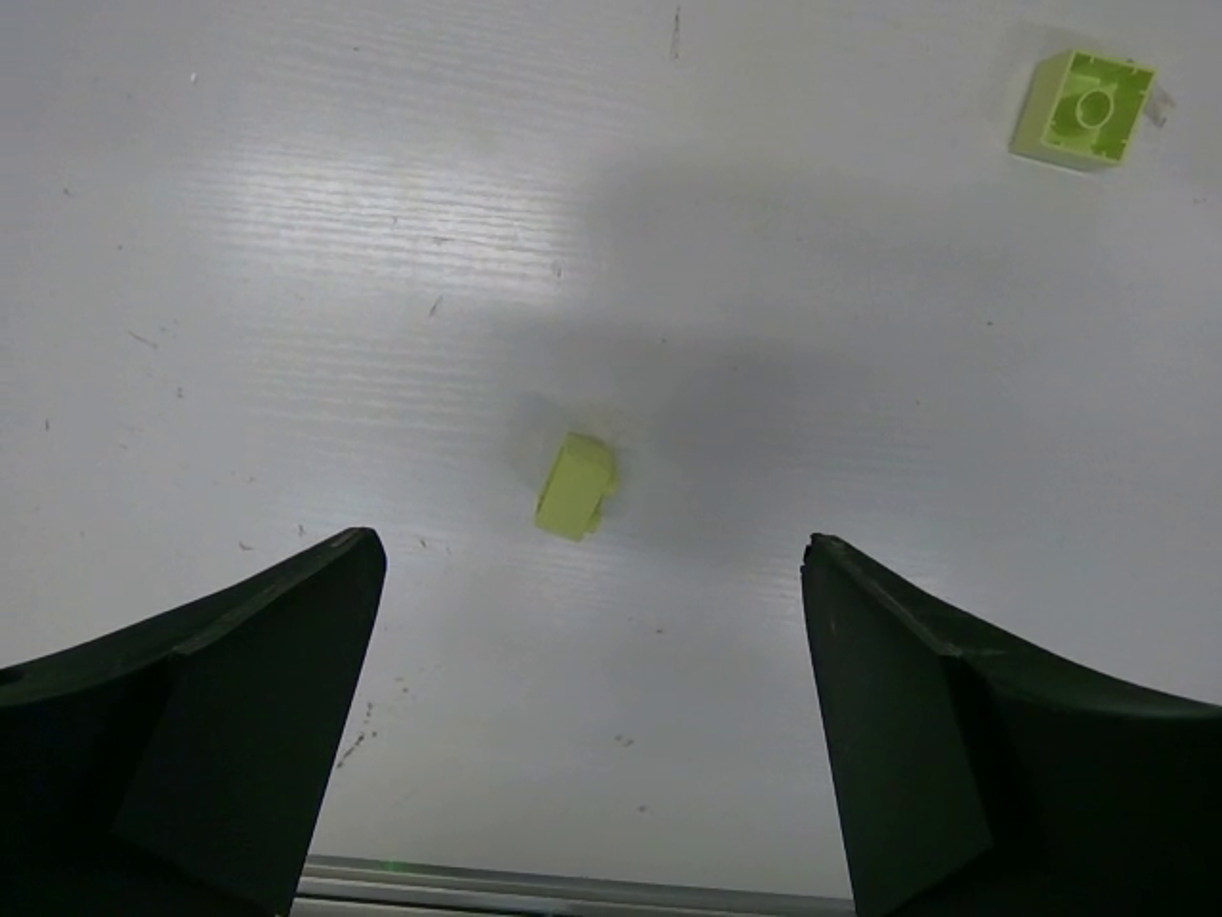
> In this picture, how far from the camera is the lime green lego @ (1083, 106) in inches? Just the number.
10.2
> How broad is the lime green lego @ (1083, 106) in inches? Just the number.
1.5
